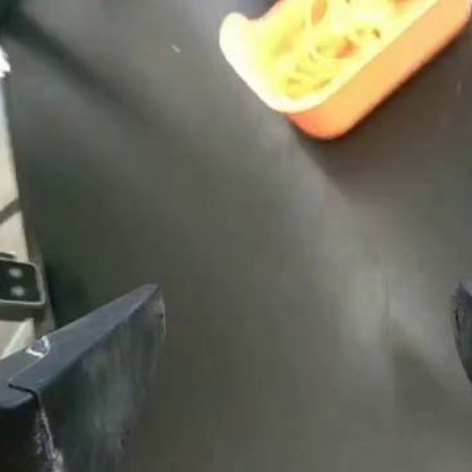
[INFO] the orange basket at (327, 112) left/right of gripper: right
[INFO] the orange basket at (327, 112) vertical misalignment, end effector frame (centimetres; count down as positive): -3.5
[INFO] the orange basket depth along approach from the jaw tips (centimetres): 17.3
